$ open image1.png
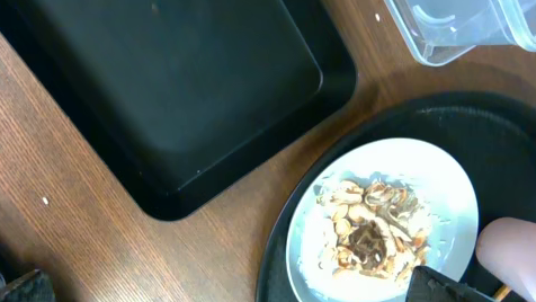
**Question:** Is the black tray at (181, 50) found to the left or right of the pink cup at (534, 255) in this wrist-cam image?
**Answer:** left

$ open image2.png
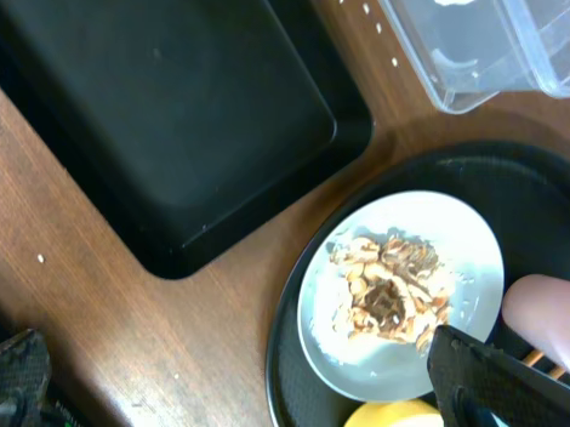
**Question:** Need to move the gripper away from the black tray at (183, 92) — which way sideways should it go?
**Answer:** right

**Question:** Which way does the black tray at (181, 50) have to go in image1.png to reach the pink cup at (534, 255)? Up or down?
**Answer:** down

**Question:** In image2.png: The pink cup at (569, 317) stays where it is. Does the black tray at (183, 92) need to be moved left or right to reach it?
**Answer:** right

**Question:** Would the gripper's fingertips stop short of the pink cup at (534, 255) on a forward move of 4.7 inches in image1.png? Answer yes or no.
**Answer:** yes

